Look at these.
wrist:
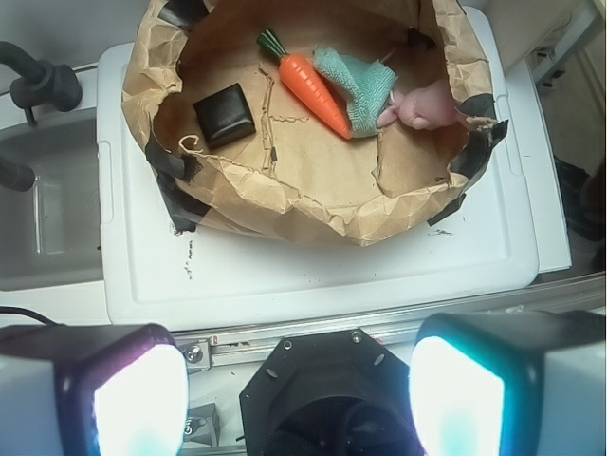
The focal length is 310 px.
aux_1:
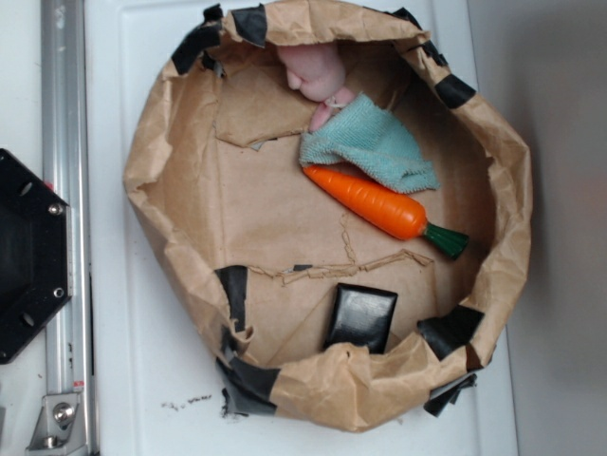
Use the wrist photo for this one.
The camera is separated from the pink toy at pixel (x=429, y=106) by 257 mm.
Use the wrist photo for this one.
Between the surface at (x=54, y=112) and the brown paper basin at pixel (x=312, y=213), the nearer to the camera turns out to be the brown paper basin at pixel (x=312, y=213).
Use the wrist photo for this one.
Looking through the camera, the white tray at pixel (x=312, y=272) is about 292 mm away.
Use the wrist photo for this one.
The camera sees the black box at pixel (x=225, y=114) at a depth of 282 mm.
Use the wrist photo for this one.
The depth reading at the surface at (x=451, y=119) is 248 mm.
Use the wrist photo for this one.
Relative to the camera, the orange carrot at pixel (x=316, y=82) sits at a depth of 287 mm.
